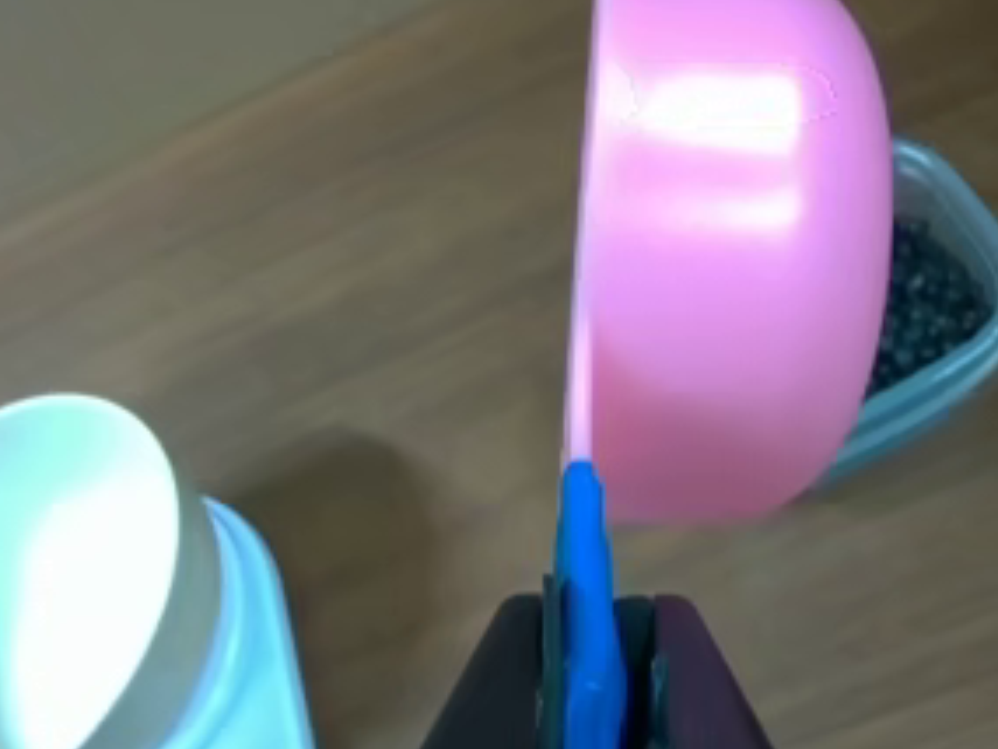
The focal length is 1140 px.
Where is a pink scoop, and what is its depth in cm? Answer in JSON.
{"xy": [733, 253], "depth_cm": 10.7}
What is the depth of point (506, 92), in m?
0.647
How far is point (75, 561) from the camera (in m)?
0.499
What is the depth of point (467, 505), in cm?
50.7
